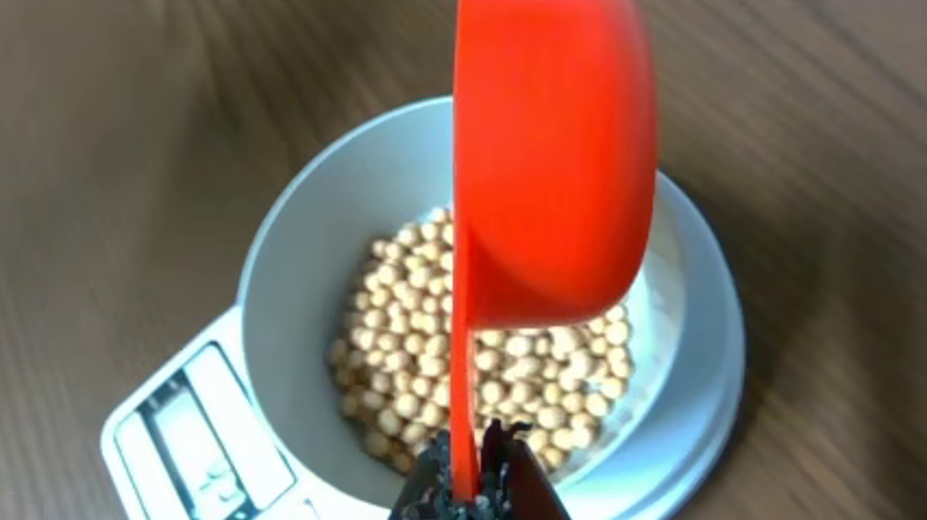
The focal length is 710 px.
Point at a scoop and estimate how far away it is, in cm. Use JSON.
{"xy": [555, 81], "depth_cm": 9.6}
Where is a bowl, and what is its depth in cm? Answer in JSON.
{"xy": [371, 186], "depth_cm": 22.6}
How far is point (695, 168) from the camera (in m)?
0.28
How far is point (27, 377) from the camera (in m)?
0.31
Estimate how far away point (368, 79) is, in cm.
34.0
